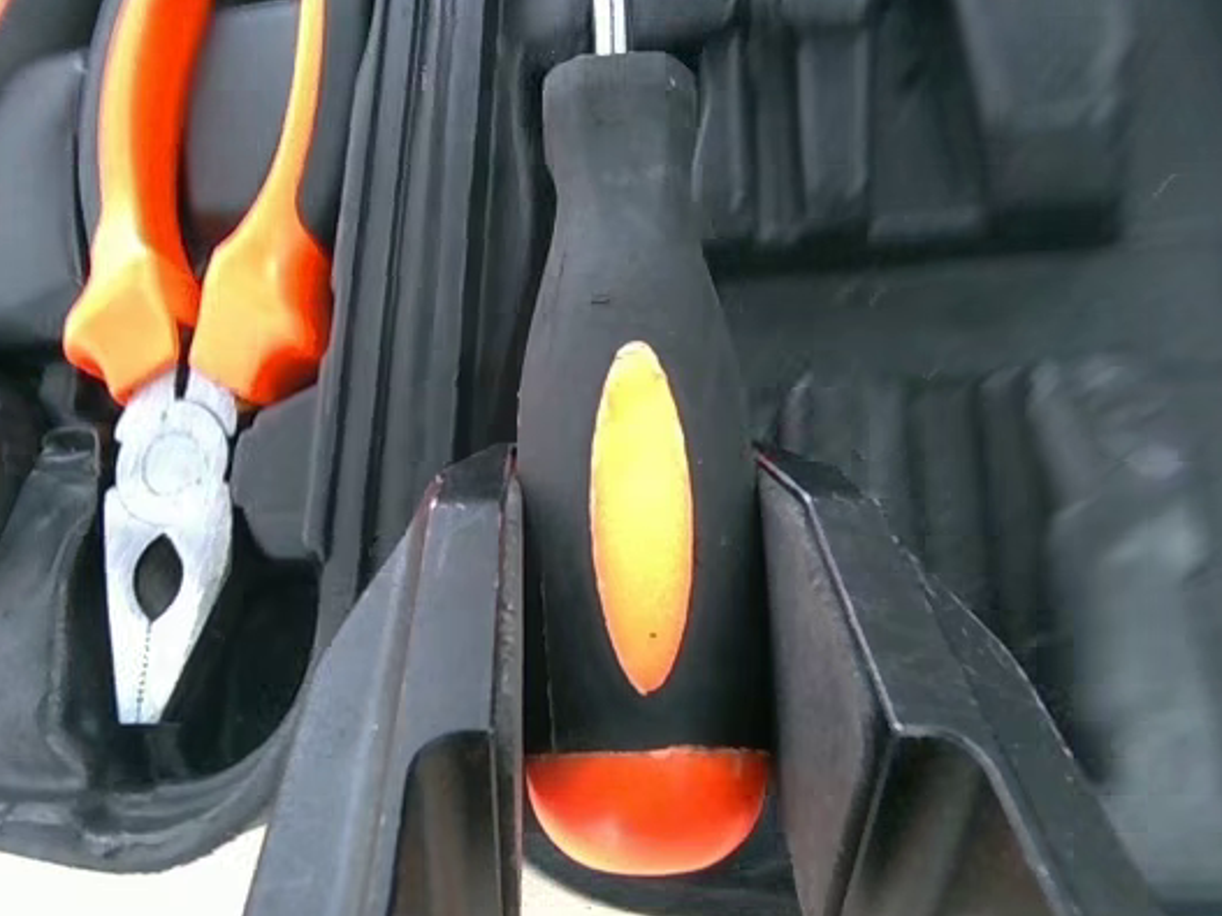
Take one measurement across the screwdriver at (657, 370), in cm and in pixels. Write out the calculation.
Physical size ≈ 2.0 cm
Edges: (522, 374), (737, 368)
Size in pixels = √((737 - 522)² + (374 - 368)²) = 215 px
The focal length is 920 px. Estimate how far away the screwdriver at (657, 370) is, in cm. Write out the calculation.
Depth = focal length · physical size / size in pixels = 920 · 2.0 / 215 = 8.6 cm
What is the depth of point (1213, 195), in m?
0.121
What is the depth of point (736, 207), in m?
0.127
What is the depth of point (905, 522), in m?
0.110
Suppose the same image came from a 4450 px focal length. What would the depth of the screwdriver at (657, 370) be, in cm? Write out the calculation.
Depth = focal length · physical size / size in pixels = 4450 · 2.0 / 215 = 41.4 cm
